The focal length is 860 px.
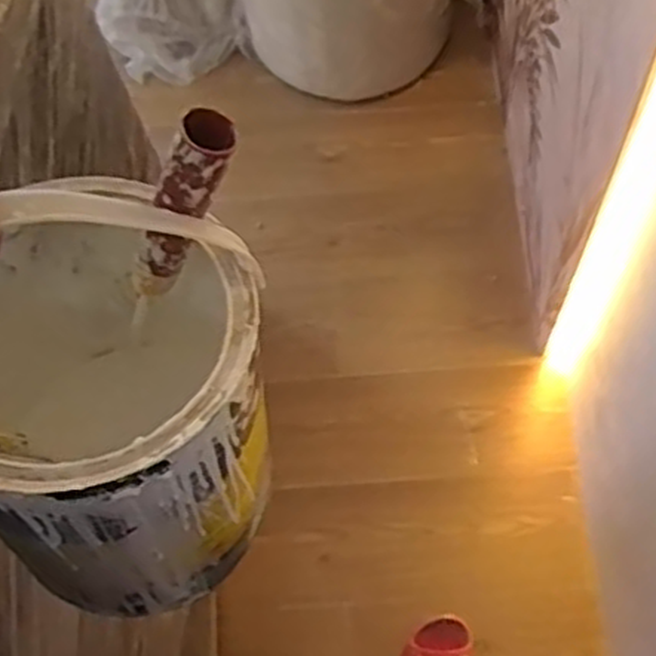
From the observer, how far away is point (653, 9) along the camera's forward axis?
34.37 inches

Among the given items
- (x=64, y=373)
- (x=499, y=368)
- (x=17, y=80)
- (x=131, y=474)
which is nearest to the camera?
(x=131, y=474)

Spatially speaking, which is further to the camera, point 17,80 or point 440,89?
point 440,89

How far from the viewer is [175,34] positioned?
1881 mm

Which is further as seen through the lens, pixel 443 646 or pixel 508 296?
pixel 508 296

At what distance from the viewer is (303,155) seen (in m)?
1.853

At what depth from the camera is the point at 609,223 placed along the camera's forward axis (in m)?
1.146

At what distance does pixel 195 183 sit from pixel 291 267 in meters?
1.310

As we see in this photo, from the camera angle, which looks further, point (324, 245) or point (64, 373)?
point (324, 245)

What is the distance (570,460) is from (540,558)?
8.06 inches

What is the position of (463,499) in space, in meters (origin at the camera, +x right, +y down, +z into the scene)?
(0.240, 0.302, 1.511)

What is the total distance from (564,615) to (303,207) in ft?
3.009

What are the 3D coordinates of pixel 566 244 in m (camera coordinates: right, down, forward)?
(0.377, -0.133, 1.337)

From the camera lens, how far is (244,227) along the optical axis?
5.674 ft

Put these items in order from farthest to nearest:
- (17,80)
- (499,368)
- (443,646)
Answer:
1. (499,368)
2. (443,646)
3. (17,80)

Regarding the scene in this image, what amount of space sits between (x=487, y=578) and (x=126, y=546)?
44.58 inches

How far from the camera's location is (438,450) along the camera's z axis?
1.543 m

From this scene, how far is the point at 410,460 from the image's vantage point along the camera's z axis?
153.0cm

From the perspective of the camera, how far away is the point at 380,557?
145.7 cm

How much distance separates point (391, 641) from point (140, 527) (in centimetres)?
108.4

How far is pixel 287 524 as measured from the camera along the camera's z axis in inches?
58.02

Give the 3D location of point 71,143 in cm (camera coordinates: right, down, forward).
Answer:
(-27.7, -20.1, 95.7)

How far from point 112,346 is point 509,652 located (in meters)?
1.070
